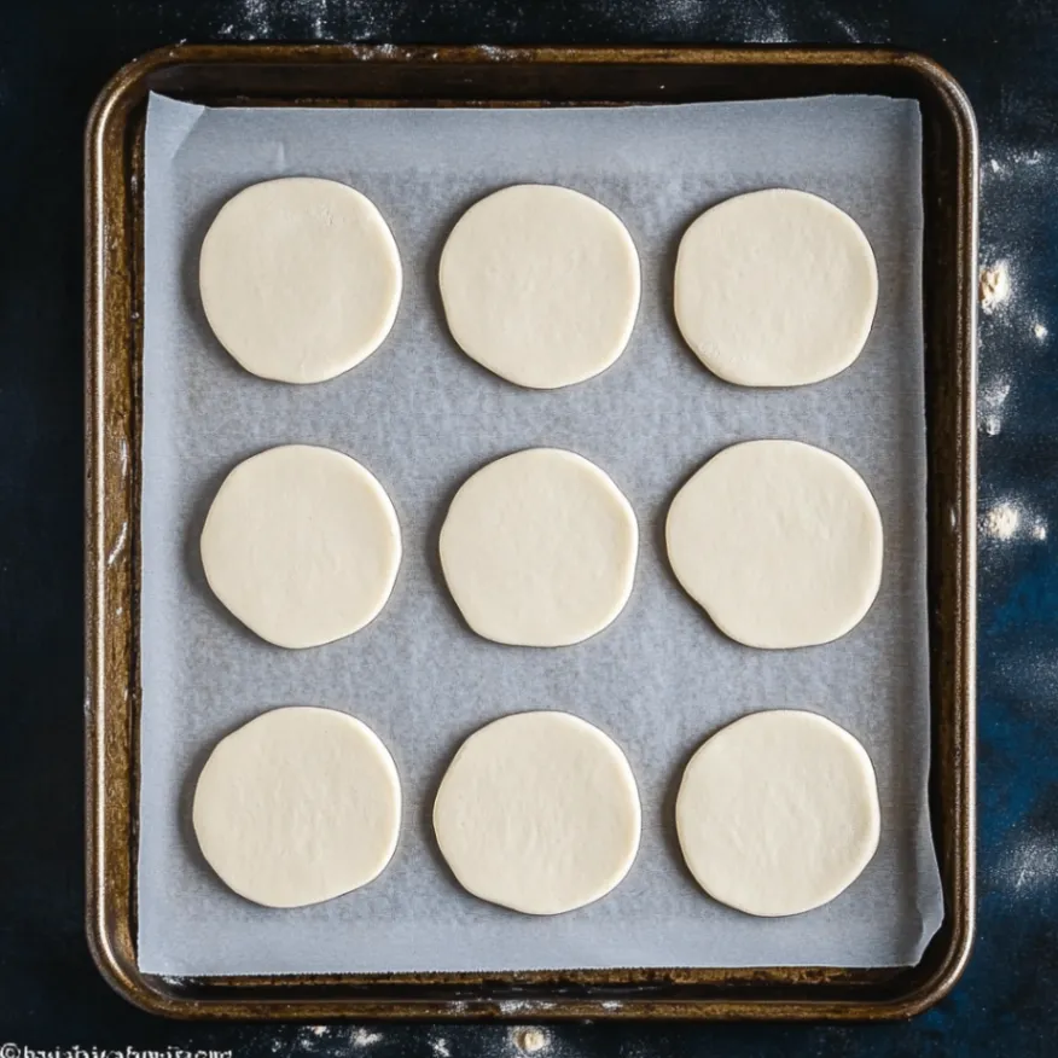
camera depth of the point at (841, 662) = 695 mm
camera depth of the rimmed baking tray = 692 mm
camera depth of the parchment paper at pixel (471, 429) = 699 mm
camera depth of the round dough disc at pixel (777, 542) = 691 mm
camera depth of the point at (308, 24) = 703 mm
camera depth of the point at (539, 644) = 693 mm
